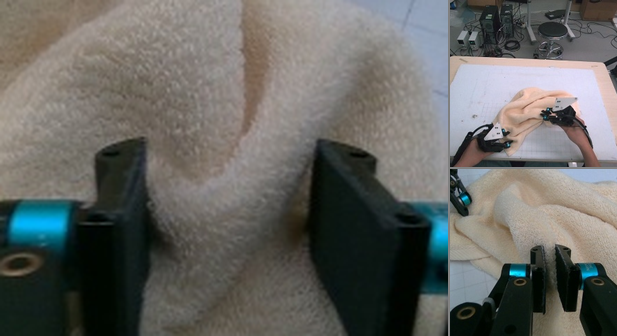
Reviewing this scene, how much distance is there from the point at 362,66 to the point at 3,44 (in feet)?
0.312

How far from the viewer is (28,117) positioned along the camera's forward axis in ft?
0.315

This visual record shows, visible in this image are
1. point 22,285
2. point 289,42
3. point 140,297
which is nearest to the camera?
point 22,285

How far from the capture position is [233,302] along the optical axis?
9.2 cm

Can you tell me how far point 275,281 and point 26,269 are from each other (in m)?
0.046

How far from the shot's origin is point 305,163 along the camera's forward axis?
9.6 cm

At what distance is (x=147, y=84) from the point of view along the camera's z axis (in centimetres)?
9.4

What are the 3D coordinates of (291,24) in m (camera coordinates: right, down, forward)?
(0.014, -0.031, 0.108)

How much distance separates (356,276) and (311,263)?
0.055ft

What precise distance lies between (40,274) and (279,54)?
0.213 ft

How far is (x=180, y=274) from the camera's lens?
3.56 inches

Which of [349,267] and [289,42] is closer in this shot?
[349,267]

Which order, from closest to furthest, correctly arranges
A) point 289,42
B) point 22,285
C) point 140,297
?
point 22,285 → point 140,297 → point 289,42

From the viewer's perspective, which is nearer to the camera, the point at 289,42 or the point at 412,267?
the point at 412,267

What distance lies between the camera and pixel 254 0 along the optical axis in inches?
4.59

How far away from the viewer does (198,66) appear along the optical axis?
0.095 metres

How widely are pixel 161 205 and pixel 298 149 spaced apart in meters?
0.027

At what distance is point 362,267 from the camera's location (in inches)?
3.04

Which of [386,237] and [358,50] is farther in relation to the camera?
[358,50]

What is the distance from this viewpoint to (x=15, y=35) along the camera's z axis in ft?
0.441

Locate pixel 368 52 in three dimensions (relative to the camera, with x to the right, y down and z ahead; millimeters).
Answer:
(28, -23, 100)

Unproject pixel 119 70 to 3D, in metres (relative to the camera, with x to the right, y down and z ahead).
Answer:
(-0.020, -0.018, 0.094)
